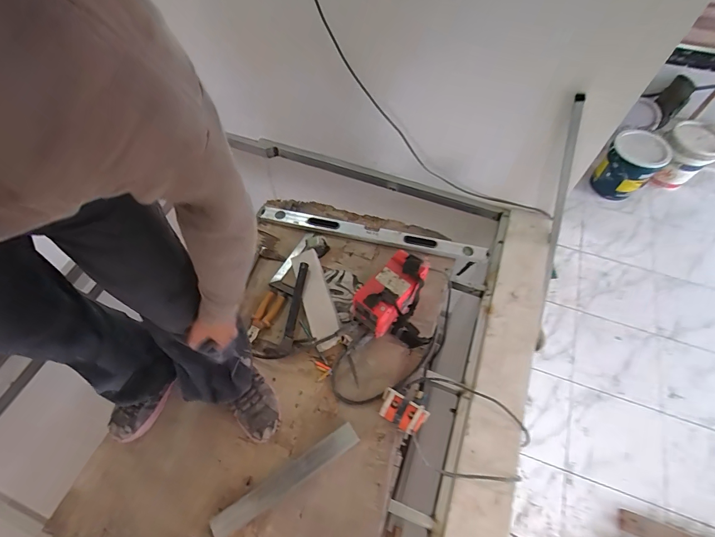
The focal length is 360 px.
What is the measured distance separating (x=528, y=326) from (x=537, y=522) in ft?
2.783

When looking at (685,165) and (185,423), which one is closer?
(185,423)

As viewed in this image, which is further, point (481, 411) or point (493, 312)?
point (493, 312)

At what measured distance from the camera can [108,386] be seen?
2.550ft

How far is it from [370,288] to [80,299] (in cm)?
60.3

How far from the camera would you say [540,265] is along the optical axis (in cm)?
116.2

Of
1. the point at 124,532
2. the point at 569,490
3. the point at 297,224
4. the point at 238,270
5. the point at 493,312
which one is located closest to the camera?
the point at 238,270

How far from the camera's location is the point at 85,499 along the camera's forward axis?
0.805 metres

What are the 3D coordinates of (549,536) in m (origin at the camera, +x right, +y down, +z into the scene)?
(0.702, 0.979, 1.334)

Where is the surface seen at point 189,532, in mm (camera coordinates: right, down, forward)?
(-360, 565, 779)

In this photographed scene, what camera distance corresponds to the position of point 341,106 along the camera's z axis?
1178mm

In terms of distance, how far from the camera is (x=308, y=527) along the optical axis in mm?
795

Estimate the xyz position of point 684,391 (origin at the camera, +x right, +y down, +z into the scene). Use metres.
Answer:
(1.448, 0.543, 1.613)

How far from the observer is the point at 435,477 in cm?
83.9

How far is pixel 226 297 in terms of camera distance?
21.11 inches

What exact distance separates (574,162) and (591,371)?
1051mm

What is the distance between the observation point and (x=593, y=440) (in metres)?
1.518

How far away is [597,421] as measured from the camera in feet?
5.114

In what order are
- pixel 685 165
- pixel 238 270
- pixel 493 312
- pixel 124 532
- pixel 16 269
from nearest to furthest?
pixel 238 270
pixel 16 269
pixel 124 532
pixel 493 312
pixel 685 165

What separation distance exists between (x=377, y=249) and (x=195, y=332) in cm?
67.0

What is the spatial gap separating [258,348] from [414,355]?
420 mm

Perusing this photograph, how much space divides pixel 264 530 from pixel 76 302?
0.602 m

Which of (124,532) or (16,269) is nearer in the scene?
(16,269)
